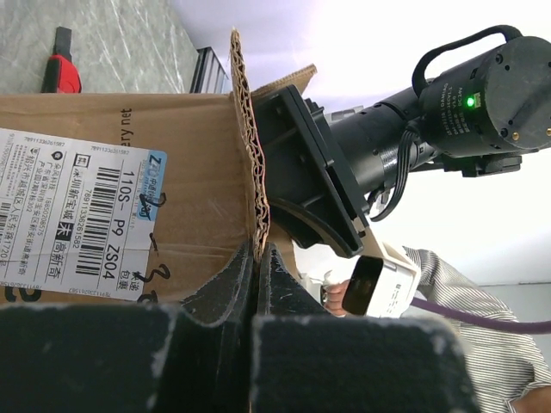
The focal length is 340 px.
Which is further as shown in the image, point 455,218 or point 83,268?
point 455,218

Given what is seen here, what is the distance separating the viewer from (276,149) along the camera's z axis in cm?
18.5

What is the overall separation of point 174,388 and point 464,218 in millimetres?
1372

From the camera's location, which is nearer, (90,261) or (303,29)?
(90,261)

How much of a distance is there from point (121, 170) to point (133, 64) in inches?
14.69

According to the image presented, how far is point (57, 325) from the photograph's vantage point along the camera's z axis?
0.109 feet

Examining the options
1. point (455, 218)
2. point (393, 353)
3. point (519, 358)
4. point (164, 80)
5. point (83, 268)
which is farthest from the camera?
point (455, 218)

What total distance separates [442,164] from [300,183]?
153 millimetres

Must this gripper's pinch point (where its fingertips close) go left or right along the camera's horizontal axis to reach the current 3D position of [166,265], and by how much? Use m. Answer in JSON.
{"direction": "left", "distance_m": 0.045}

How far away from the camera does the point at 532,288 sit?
1806 mm

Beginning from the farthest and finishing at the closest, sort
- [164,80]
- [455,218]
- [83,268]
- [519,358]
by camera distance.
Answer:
[455,218] > [519,358] > [164,80] > [83,268]

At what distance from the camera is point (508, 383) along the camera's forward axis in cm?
61.8

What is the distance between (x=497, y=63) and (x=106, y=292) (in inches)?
8.54

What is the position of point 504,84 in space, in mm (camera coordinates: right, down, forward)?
(112, -60, 162)

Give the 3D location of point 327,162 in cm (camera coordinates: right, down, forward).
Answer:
(2.9, -2.5, 18.2)

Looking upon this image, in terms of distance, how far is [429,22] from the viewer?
64.6 cm

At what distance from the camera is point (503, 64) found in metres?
0.16

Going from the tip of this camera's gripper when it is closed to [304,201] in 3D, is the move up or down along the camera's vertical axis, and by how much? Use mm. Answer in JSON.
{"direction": "up", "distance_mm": 21}

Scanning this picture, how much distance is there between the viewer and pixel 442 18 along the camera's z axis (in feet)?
2.09

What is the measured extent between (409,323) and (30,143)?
0.20m

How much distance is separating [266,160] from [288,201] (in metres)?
0.03

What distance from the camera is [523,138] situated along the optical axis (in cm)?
16.6

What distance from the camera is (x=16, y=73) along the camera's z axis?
30.9 cm

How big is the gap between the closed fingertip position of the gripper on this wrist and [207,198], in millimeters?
42

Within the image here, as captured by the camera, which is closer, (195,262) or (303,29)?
(195,262)

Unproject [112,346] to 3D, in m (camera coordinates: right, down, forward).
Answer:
(-0.015, 0.013, 0.032)

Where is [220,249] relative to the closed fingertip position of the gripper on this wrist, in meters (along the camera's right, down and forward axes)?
(-0.020, 0.002, 0.013)
